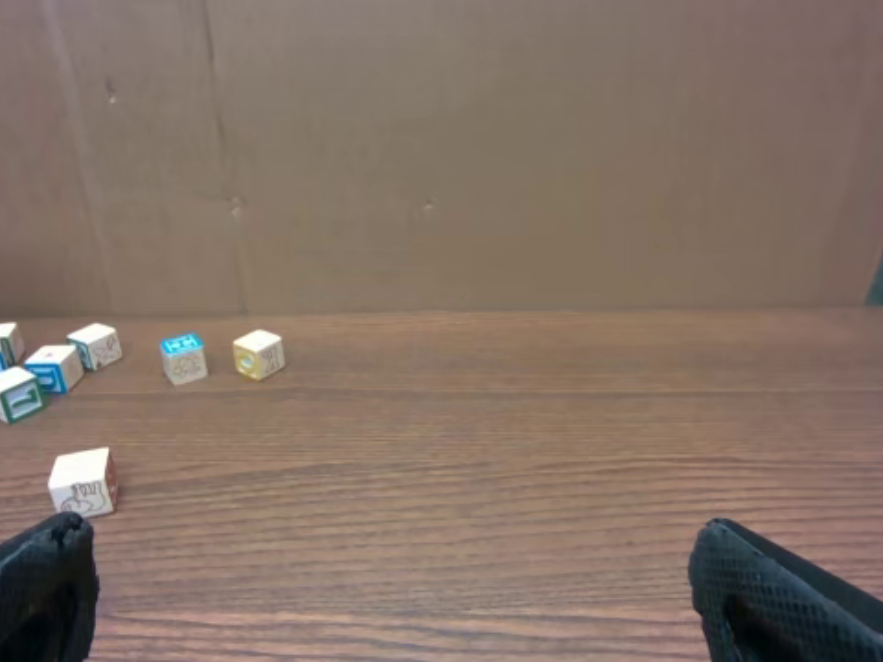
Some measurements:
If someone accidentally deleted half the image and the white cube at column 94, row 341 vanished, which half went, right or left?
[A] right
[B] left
B
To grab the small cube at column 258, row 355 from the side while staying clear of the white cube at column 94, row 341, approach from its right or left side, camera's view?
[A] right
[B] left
A
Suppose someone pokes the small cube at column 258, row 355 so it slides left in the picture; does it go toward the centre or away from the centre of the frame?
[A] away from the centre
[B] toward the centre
A
